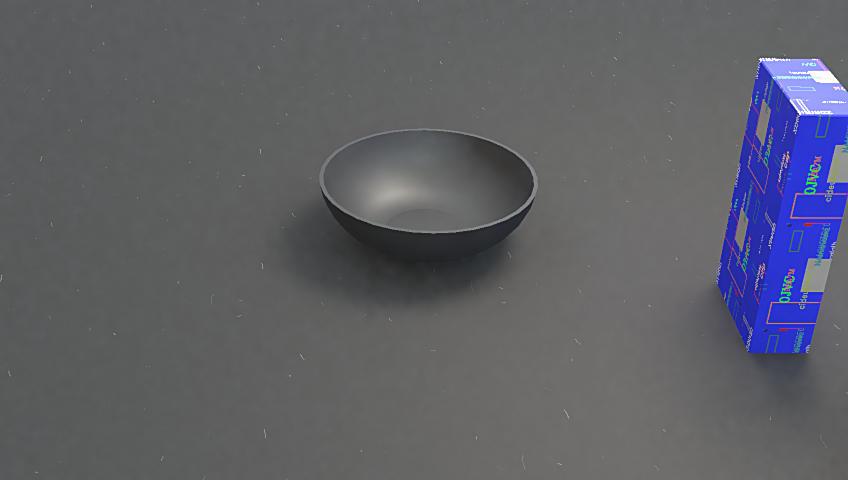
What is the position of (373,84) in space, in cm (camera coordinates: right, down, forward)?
(-5.0, -15.3, 112.6)

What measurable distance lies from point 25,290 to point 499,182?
364mm

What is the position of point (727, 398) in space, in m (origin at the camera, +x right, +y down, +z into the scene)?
(0.192, 0.101, 0.726)

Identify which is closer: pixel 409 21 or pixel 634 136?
pixel 634 136

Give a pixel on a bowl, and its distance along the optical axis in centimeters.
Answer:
(428,192), 92.5 centimeters

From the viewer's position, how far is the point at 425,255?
0.811 meters

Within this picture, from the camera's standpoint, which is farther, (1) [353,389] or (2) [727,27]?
(2) [727,27]

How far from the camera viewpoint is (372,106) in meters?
1.083

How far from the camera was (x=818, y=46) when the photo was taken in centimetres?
124.6

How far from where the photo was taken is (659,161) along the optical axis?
1.003 meters

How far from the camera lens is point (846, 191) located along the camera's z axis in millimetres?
703

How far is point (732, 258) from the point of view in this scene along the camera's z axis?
2.631ft

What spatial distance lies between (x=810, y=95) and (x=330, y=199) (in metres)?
0.334

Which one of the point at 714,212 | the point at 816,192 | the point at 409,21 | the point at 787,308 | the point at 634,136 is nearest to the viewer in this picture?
the point at 816,192

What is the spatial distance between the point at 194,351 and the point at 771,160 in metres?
0.392

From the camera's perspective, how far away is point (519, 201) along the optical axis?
0.878m

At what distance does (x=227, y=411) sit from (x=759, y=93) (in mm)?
397

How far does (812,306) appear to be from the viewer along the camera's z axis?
74.8 centimetres
